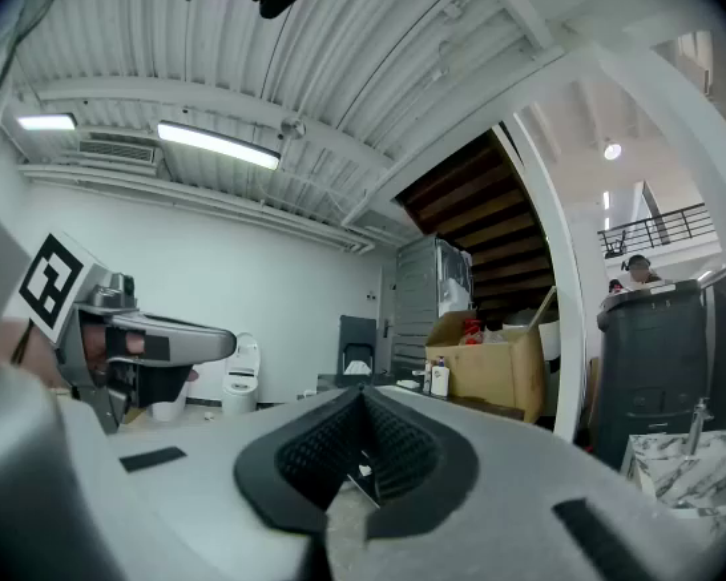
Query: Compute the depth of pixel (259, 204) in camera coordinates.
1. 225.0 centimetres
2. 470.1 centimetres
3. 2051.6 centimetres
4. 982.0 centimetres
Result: 1. 225.0 centimetres
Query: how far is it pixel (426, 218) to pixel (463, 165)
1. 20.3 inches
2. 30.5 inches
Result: 2. 30.5 inches
